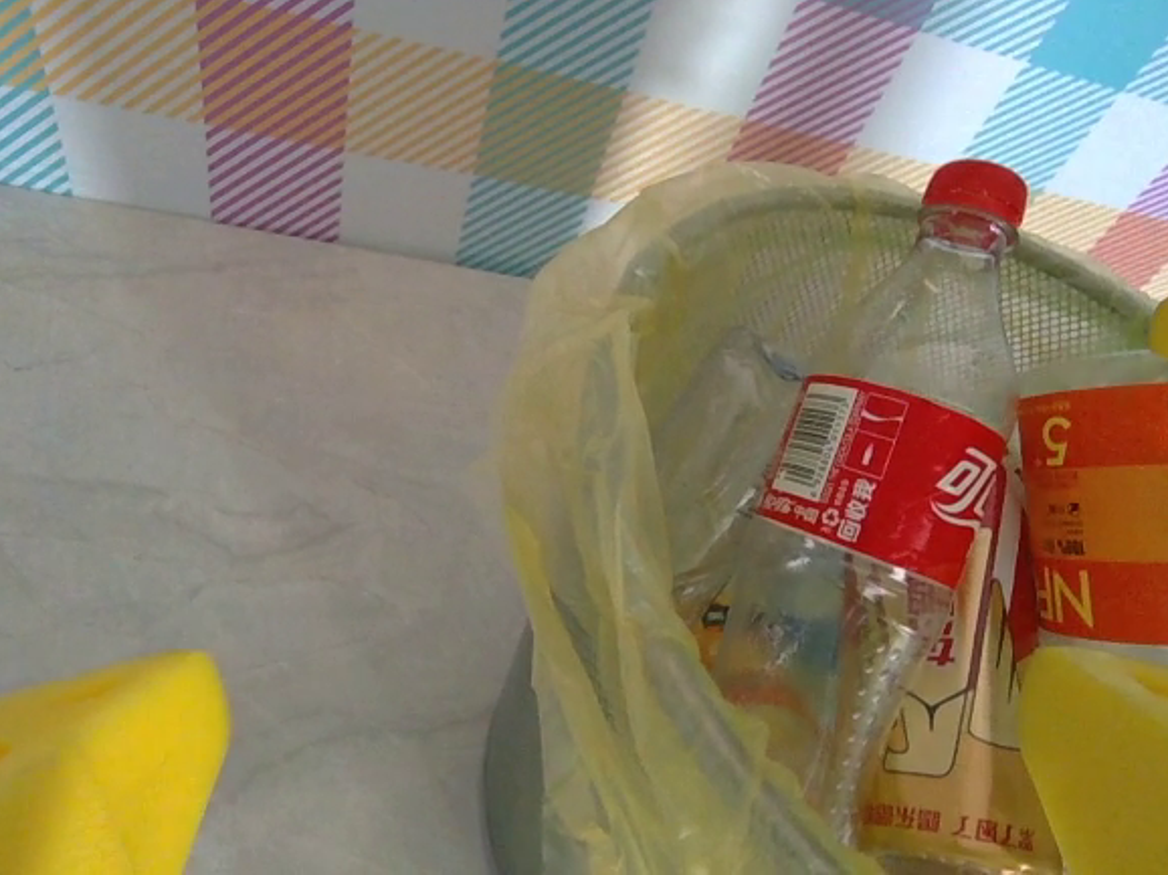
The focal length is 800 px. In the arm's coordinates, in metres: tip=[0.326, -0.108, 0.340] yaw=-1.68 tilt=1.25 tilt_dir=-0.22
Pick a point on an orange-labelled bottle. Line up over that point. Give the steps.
Orange-labelled bottle: at (1132, 532)
Spot straight below the gripper: below the image
Offset right in the image ≈ 0.157 m
Offset up in the image ≈ 0.080 m
Image right, in the arm's axes = (cos(yaw), sin(yaw)) = (cos(-1.68), sin(-1.68)) = (-0.109, -0.994)
Image up, in the arm's axes = (-sin(yaw), cos(yaw)) = (0.994, -0.109)
Move = offset right × image right + offset up × image up = 0.157 × (-0.109, -0.994) + 0.080 × (0.994, -0.109) = (0.062, -0.165) m
Goal = tip + move = (0.326, -0.108) + (0.062, -0.165) = (0.388, -0.273) m
Length of the move = √(0.062² + (-0.165)²) = 0.176 m
Lined up before the move (within 0.02 m)? 0.176 ≥ 0.02, so no
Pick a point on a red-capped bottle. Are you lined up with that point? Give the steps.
Red-capped bottle: at (890, 492)
Spot straight below the gripper: below the image
Offset right in the image ≈ 0.098 m
Offset up in the image ≈ 0.093 m
Image right, in the arm's axes = (cos(yaw), sin(yaw)) = (cos(-1.68), sin(-1.68)) = (-0.109, -0.994)
Image up, in the arm's axes = (-sin(yaw), cos(yaw)) = (0.994, -0.109)
Move = offset right × image right + offset up × image up = 0.098 × (-0.109, -0.994) + 0.093 × (0.994, -0.109) = (0.082, -0.108) m
Goal = tip + move = (0.326, -0.108) + (0.082, -0.108) = (0.408, -0.216) m
Length of the move = √(0.082² + (-0.108)²) = 0.136 m
Lined up (within 0.02 m)? 0.136 ≥ 0.02, so no
